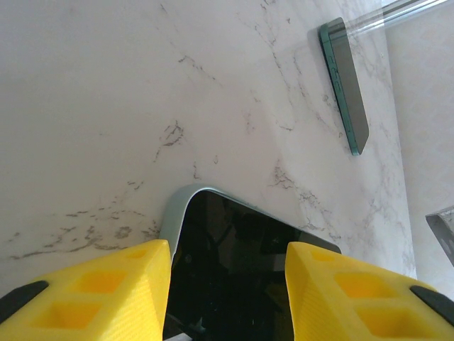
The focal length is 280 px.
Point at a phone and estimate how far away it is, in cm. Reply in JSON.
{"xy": [333, 37], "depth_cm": 28.0}
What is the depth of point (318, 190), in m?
0.230
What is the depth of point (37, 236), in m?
0.076
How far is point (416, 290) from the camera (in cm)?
6.1
